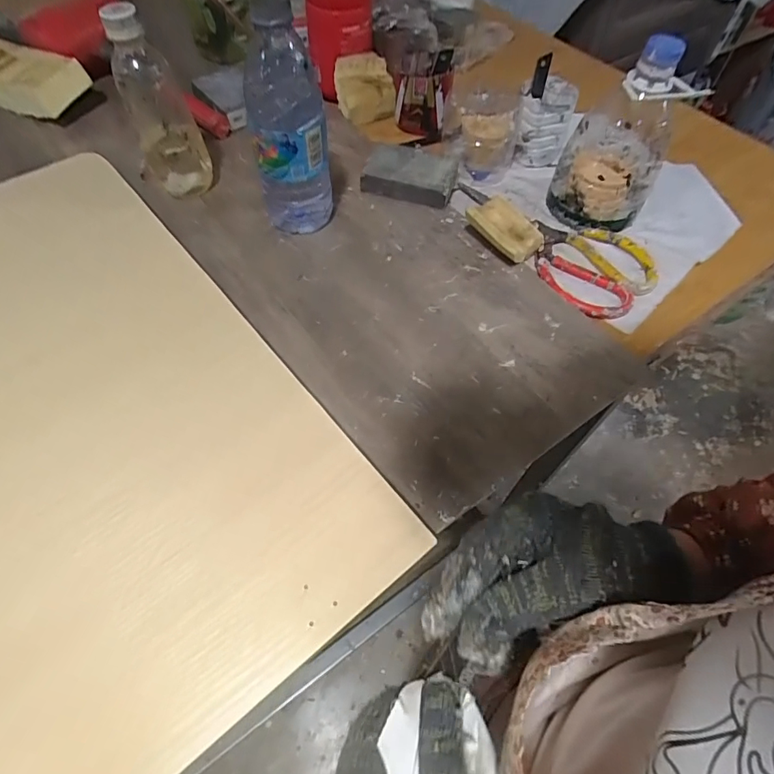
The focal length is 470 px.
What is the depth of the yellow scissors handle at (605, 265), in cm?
48.8
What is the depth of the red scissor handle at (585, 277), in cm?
46.9
